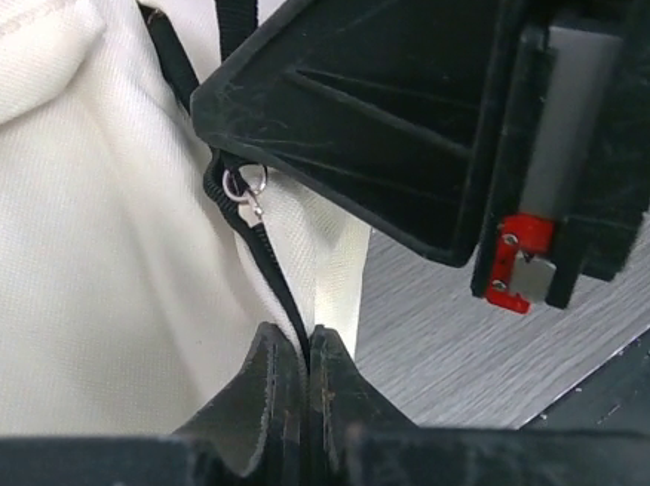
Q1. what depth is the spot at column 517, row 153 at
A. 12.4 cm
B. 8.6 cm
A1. B

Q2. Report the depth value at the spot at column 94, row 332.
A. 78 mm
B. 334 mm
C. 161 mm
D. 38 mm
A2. C

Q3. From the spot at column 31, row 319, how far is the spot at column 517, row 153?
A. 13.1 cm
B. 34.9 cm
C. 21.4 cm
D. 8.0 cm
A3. A

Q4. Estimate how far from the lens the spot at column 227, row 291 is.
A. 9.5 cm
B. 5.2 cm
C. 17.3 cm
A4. C

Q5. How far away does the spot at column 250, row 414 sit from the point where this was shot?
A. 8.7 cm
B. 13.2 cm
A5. A

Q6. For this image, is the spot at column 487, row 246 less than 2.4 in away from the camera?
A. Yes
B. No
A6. B

